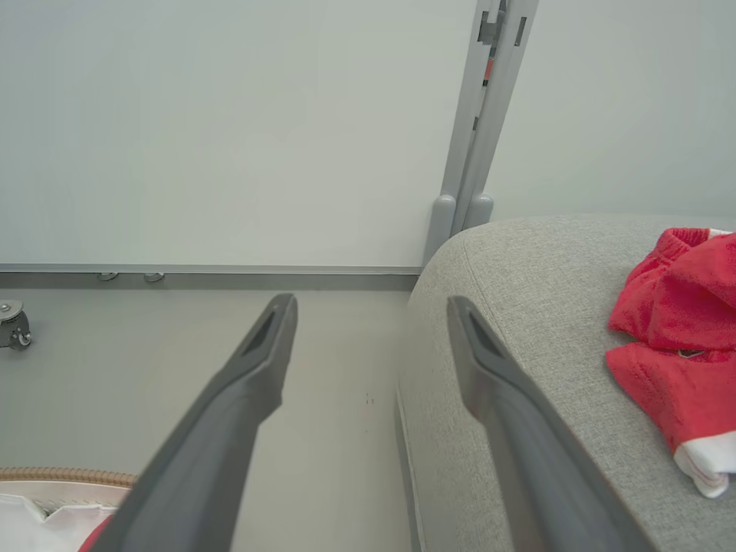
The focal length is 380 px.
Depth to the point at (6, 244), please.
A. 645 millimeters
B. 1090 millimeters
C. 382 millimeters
A.
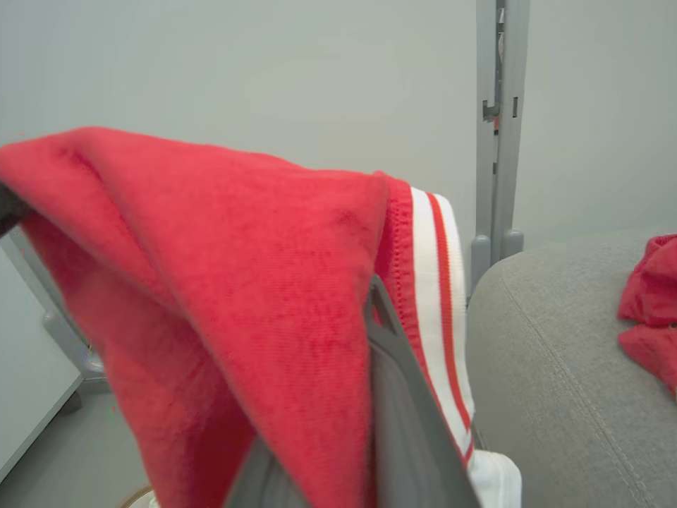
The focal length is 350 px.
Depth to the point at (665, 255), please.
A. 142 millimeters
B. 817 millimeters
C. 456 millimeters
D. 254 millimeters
D.
